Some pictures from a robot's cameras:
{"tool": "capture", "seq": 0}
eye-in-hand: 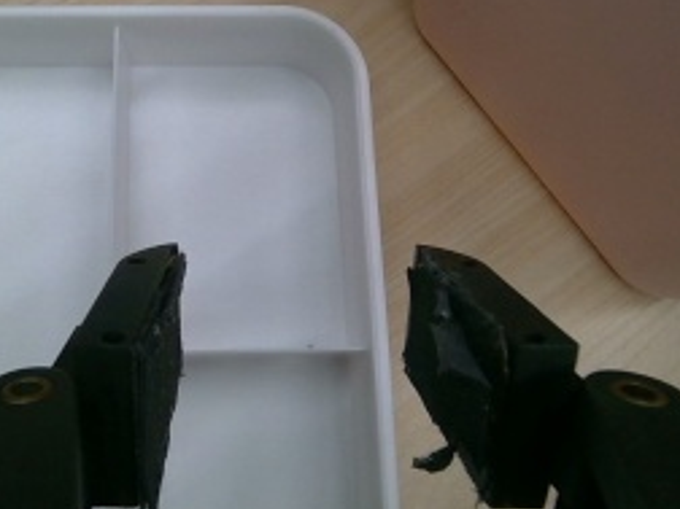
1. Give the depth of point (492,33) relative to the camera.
around 19.4 cm
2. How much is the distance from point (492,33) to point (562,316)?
around 9.7 cm
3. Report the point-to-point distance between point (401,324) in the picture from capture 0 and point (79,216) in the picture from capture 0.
around 11.5 cm
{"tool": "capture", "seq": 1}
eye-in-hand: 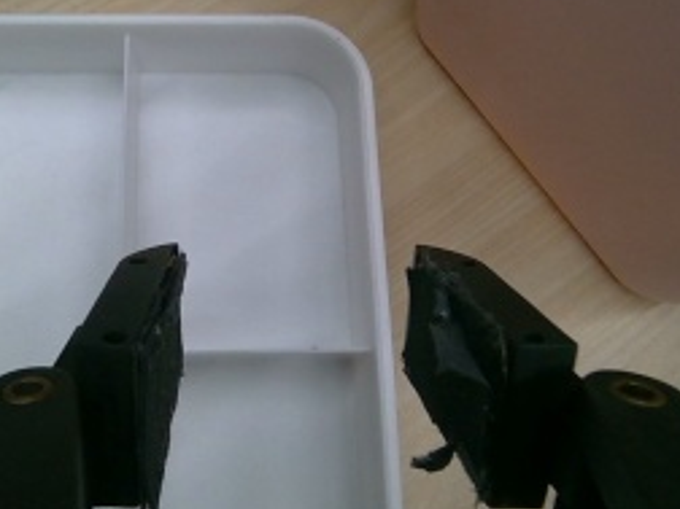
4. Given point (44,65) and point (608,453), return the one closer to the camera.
point (608,453)
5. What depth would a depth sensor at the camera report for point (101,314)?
around 7.9 cm
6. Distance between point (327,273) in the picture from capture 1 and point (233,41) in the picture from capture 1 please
around 8.9 cm
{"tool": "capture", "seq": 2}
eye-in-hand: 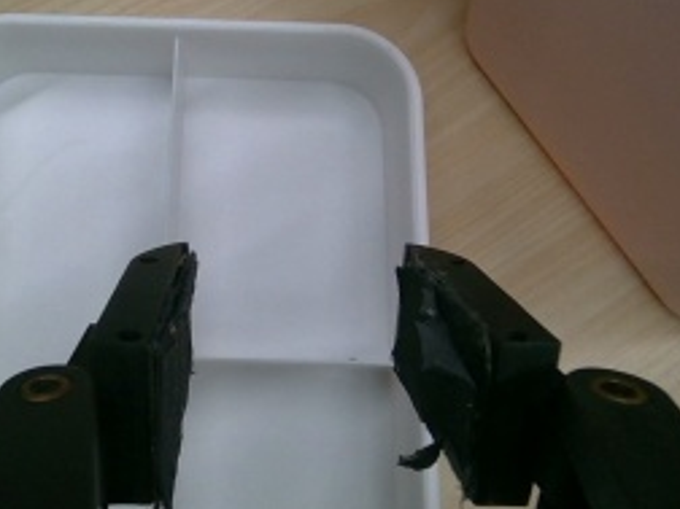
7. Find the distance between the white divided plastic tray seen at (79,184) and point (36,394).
around 14.8 cm
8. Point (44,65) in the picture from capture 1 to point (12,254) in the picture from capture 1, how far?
around 7.1 cm
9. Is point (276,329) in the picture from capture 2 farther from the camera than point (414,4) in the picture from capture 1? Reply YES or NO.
NO
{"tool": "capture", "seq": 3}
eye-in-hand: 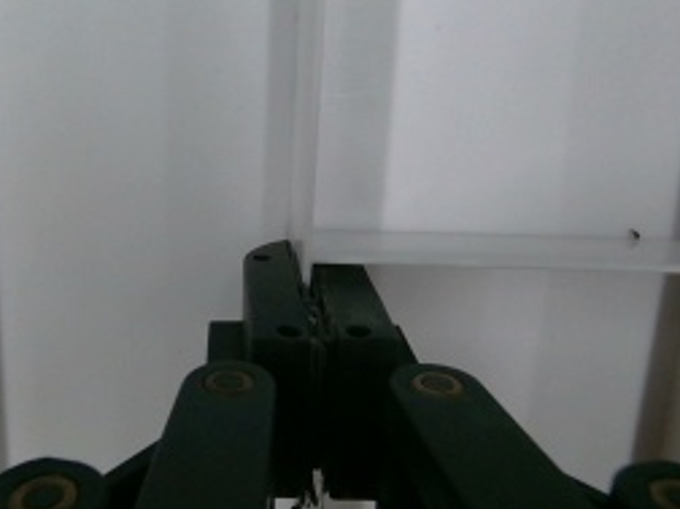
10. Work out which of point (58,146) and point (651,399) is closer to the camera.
point (58,146)
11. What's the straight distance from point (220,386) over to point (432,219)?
around 10.2 cm
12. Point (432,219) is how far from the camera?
around 16.2 cm
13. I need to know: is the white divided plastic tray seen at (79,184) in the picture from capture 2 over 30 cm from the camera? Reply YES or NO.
NO
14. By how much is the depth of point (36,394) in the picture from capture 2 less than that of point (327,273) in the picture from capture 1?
13.9 cm
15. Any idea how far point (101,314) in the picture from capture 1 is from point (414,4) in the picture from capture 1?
around 20.2 cm
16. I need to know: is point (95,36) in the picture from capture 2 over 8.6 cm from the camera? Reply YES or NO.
YES
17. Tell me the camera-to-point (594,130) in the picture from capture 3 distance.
around 15.6 cm
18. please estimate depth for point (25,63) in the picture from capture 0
around 19.7 cm
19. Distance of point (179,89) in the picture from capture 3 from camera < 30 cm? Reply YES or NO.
YES
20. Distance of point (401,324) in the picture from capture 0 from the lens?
around 20.3 cm
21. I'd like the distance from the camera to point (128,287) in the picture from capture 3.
around 15.9 cm
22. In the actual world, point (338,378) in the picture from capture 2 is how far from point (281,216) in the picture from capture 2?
around 5.9 cm
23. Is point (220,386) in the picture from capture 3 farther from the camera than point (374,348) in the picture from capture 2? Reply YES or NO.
NO
